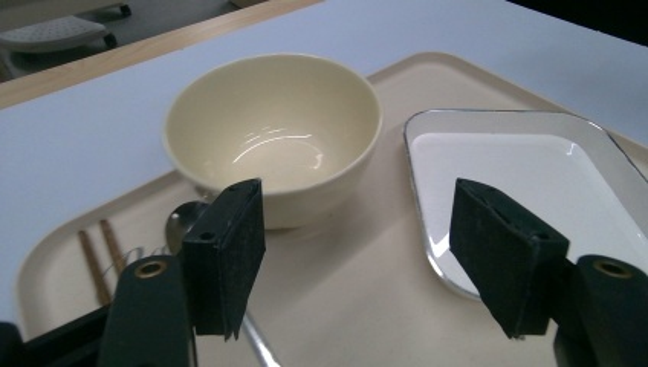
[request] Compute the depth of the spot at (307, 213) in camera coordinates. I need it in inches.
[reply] 6.8
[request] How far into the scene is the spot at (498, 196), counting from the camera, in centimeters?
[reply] 8.6
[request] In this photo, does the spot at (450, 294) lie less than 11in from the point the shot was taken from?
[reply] yes
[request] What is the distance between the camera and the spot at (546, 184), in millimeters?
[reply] 233
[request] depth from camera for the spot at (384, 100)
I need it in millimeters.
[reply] 294
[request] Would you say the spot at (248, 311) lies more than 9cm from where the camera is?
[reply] yes
